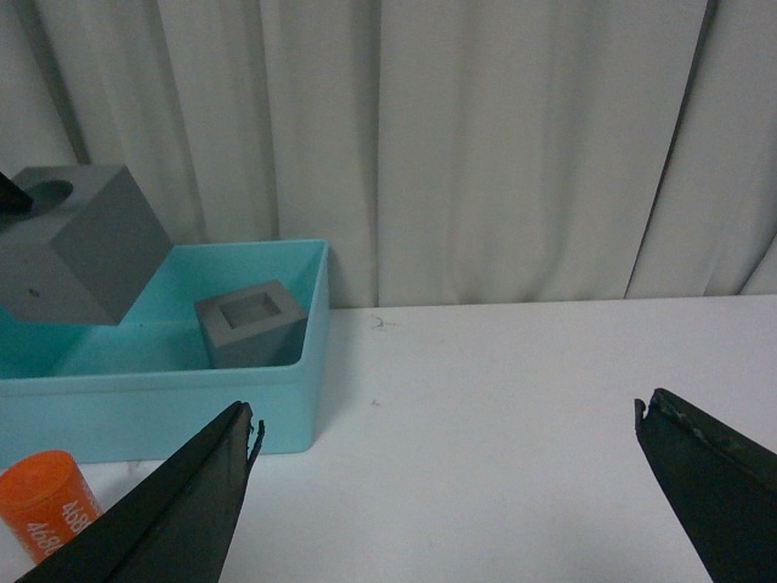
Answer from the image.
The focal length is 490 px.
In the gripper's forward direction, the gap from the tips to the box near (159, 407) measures 21.2 cm.
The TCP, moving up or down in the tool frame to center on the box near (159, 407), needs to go 19.9 cm down.
